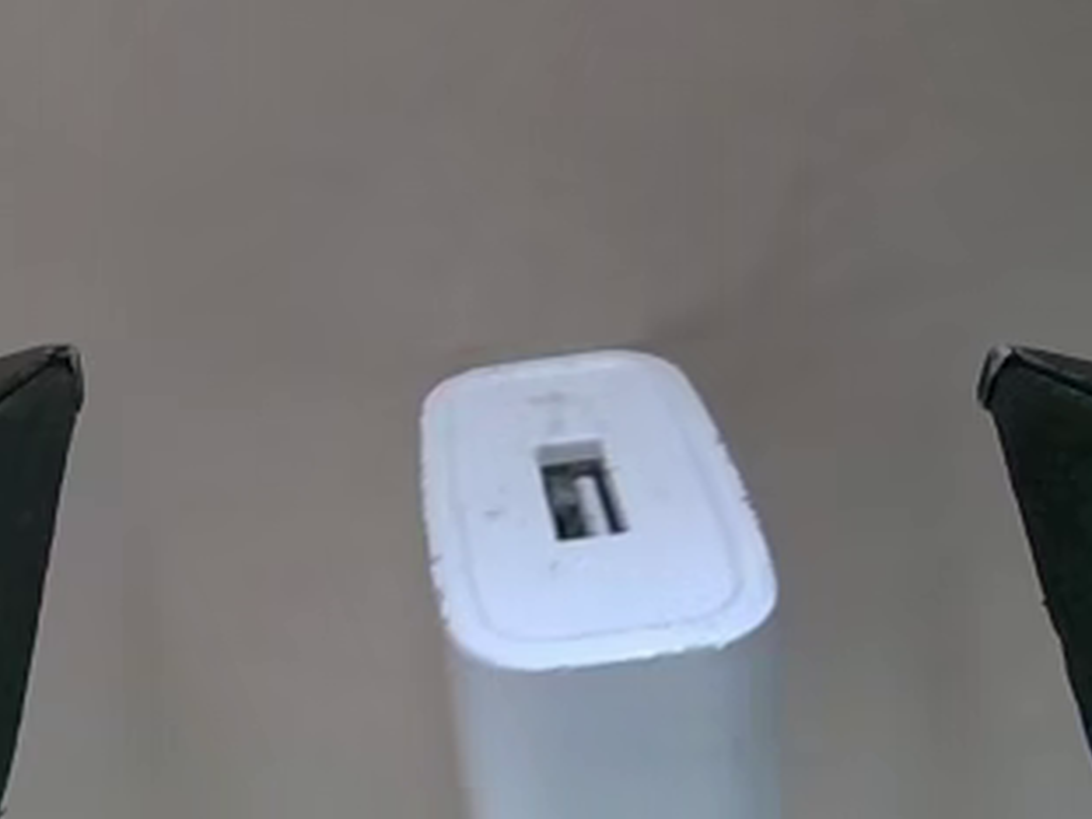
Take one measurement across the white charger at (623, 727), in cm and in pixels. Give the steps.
True size: about 2.1 cm
Edge pixels: (461, 751), (776, 706)
Size in the image = sqrt((776 - 461)^2 + (751 - 706)^2) = 318 px
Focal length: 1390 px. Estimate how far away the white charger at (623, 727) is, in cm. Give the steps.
Distance from the camera = focal length * true size / size in the image = 1390 * 2.1 / 318 = 9.2 cm
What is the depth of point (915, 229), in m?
0.123
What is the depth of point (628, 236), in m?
0.123
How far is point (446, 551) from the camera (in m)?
0.097
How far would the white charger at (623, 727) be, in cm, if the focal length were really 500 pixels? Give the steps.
Distance from the camera = focal length * true size / size in the image = 500 * 2.1 / 318 = 3.3 cm
